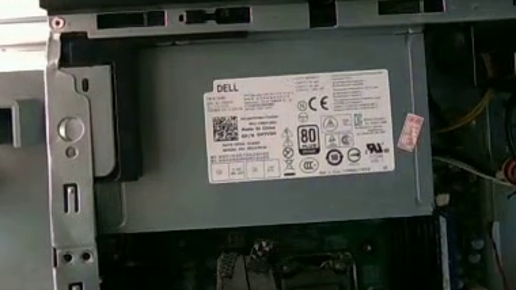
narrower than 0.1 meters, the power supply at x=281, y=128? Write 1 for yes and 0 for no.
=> 1
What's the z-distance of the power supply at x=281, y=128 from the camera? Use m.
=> I'd say 0.222 meters.
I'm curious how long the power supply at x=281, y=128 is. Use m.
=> Approximately 0.117 meters.
